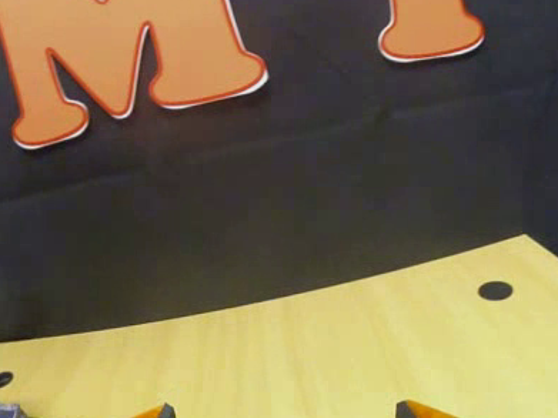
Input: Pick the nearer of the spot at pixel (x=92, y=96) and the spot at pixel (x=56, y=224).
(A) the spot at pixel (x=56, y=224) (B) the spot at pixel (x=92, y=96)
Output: (B) the spot at pixel (x=92, y=96)
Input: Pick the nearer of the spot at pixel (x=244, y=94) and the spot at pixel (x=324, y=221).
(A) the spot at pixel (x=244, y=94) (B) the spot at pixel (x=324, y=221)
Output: (A) the spot at pixel (x=244, y=94)
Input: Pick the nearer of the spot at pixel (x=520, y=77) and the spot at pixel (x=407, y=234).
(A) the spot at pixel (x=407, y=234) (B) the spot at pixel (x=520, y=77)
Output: (B) the spot at pixel (x=520, y=77)
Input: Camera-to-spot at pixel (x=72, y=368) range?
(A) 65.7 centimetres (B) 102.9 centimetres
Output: (A) 65.7 centimetres
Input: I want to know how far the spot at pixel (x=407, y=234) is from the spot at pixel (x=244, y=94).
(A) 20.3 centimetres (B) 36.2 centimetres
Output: (B) 36.2 centimetres
